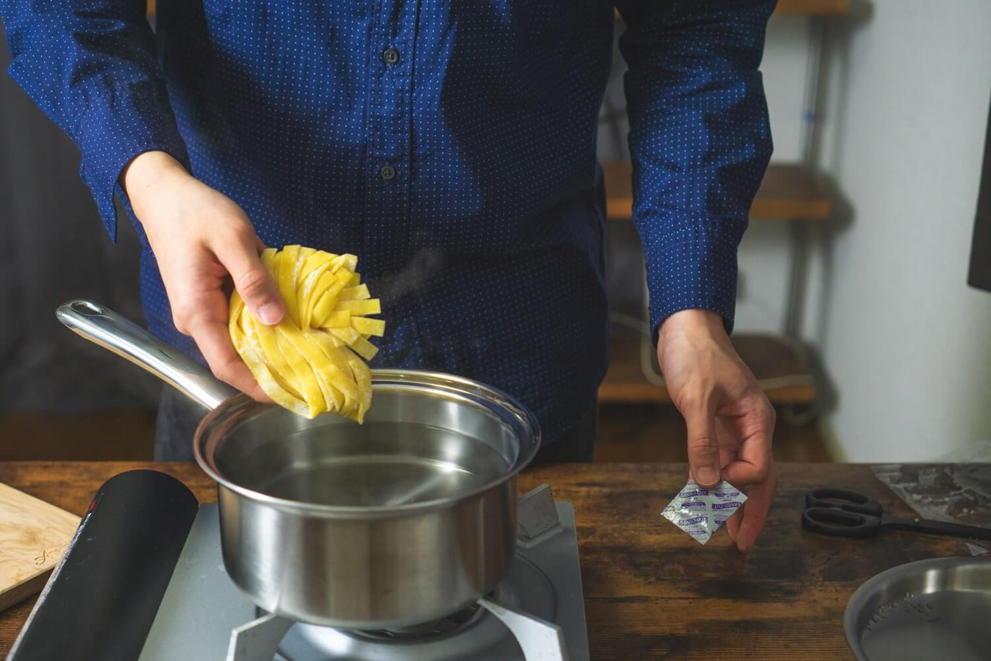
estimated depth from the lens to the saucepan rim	902 mm
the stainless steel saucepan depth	880 mm
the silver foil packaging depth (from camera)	916 mm
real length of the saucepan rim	202 mm
